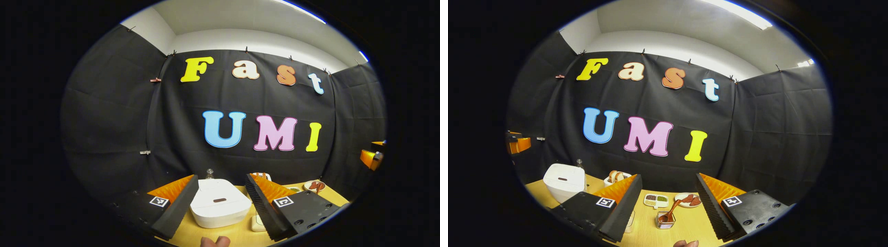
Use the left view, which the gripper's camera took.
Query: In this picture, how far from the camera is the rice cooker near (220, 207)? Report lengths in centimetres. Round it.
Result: 33 cm
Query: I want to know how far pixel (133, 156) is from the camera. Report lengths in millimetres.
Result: 648 mm
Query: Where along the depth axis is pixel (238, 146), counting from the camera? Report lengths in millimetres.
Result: 820 mm
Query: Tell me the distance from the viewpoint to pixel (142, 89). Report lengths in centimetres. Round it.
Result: 73 cm
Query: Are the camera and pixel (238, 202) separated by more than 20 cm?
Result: yes
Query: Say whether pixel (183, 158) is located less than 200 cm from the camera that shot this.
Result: yes
